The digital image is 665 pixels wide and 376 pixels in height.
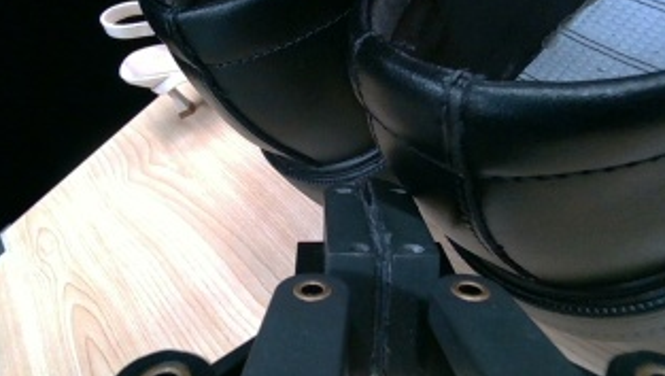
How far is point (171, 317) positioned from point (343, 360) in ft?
0.93

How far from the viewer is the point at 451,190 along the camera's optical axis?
0.08 metres

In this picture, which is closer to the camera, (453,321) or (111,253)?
(453,321)

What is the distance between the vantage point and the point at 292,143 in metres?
0.14

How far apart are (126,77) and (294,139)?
32.7cm

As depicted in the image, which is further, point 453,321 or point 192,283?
point 192,283

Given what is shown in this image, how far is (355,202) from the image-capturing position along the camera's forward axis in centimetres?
9.7

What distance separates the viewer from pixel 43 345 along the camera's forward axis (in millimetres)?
341

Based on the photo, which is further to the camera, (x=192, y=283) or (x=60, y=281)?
(x=60, y=281)

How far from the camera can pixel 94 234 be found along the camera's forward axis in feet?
1.30

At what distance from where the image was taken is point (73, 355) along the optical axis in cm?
32.3

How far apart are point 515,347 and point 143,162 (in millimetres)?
430

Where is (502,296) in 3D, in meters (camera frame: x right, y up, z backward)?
(0.026, -0.017, -0.070)

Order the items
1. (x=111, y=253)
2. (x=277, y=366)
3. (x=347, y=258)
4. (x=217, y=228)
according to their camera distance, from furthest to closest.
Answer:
(x=111, y=253)
(x=217, y=228)
(x=347, y=258)
(x=277, y=366)

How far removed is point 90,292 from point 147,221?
6.9 centimetres

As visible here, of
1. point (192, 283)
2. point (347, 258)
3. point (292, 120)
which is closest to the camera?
point (347, 258)

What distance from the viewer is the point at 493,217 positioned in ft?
0.26

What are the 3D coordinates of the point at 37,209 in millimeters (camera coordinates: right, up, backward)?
(-299, -22, -460)

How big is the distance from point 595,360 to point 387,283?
0.563 feet

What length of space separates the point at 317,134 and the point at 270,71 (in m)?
0.03

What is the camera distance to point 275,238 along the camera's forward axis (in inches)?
12.41

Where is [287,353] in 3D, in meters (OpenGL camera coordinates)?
(-0.006, -0.021, -0.058)

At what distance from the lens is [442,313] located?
67 mm
